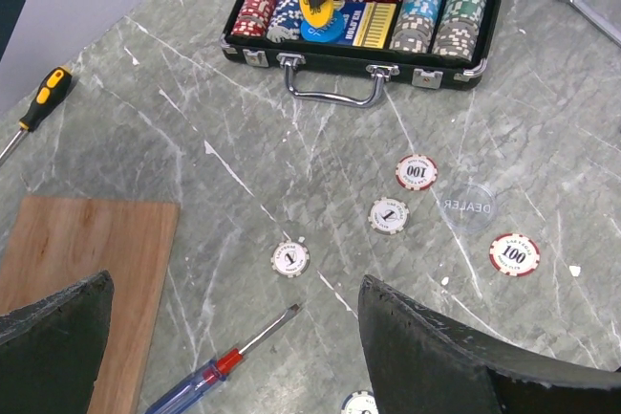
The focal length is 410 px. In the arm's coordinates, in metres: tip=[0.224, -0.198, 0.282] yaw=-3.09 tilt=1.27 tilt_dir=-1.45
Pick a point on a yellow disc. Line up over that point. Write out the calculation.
Yellow disc: pixel (319, 18)
Spot straight below the gripper: (312, 352)
Offset right in the picture ≈ 0.030 m
Offset up in the picture ≈ 0.337 m
Picture right, in the arm's axes = (cos(yaw), sin(yaw)) = (cos(-3.09), sin(-3.09)) = (-0.999, -0.052)
Picture up, in the arm's axes = (-sin(yaw), cos(yaw)) = (0.052, -0.999)
Move = offset right × picture right + offset up × picture up = 0.030 × (-0.999, -0.052) + 0.337 × (0.052, -0.999) = (-0.012, -0.338) m
Target = tip + move = (0.224, -0.198) + (-0.012, -0.338) = (0.212, -0.536) m
Distance to move = √((-0.012)² + (-0.338)²) = 0.338 m
Lined up to begin with (within 0.02 m)? 0.338 ≥ 0.02, so no
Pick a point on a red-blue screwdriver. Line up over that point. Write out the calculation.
Red-blue screwdriver: pixel (186, 392)
Spot straight below the gripper: (312, 352)
Offset right in the picture ≈ -0.121 m
Offset up in the picture ≈ -0.037 m
Picture right, in the arm's axes = (cos(yaw), sin(yaw)) = (cos(-3.09), sin(-3.09)) = (-0.999, -0.052)
Picture up, in the arm's axes = (-sin(yaw), cos(yaw)) = (0.052, -0.999)
Move = offset right × picture right + offset up × picture up = -0.121 × (-0.999, -0.052) + (-0.037) × (0.052, -0.999) = (0.119, 0.043) m
Target = tip + move = (0.224, -0.198) + (0.119, 0.043) = (0.343, -0.155) m
Distance to move = √(0.119² + 0.043²) = 0.127 m
Lined up to begin with (within 0.02 m)? 0.127 ≥ 0.02, so no
